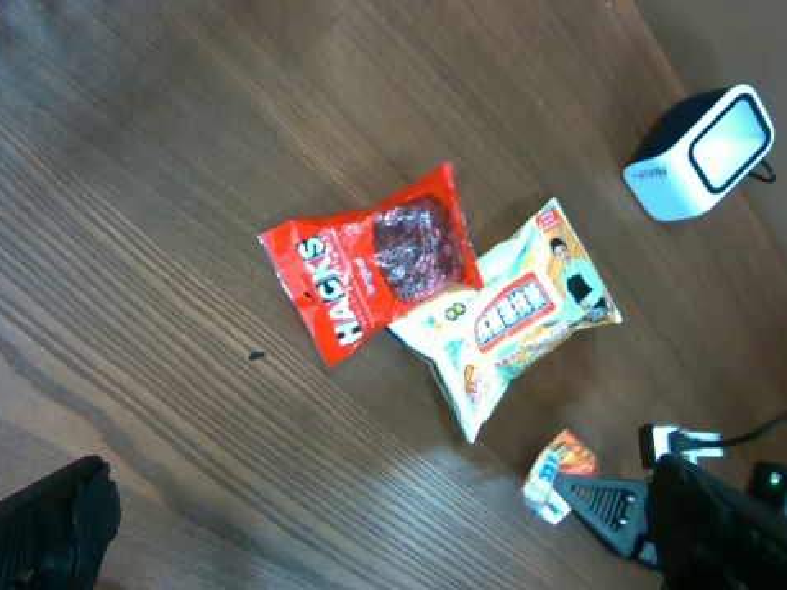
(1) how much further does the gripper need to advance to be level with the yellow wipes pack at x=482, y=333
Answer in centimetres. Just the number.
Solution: 33.7
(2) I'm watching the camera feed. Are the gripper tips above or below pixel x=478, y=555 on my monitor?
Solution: Above
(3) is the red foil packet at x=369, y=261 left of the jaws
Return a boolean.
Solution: True
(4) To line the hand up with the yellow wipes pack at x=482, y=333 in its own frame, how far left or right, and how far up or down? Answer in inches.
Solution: 3.4 right, 6.5 down
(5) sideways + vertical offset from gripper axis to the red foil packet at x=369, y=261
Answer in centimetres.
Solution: 1.1 left, 8.4 down
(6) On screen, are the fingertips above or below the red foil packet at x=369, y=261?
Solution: Below
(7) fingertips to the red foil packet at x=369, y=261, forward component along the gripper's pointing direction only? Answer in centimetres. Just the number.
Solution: 30.9
